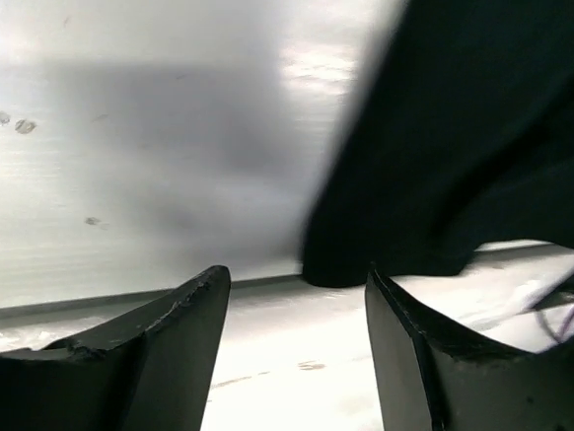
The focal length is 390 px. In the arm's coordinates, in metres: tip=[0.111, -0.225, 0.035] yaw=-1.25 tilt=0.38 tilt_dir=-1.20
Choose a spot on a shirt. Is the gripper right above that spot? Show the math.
Shirt: at (468, 140)
Where the gripper would land: (272, 225)
Gap right in the picture ≈ 0.085 m
Gap up in the picture ≈ 0.028 m
Picture right, in the arm's axes = (cos(yaw), sin(yaw)) = (cos(-1.25), sin(-1.25)) = (0.315, -0.949)
Picture up, in the arm's axes = (-sin(yaw), cos(yaw)) = (0.949, 0.315)
Move = gap right · picture right + gap up · picture up = 0.085 · (0.315, -0.949) + 0.028 · (0.949, 0.315) = (0.053, -0.072) m
Target = tip + move = (0.111, -0.225) + (0.053, -0.072) = (0.164, -0.297) m
Distance to move = √(0.053² + (-0.072)²) = 0.089 m
Lined up (within 0.02 m)? 0.089 ≥ 0.02, so no
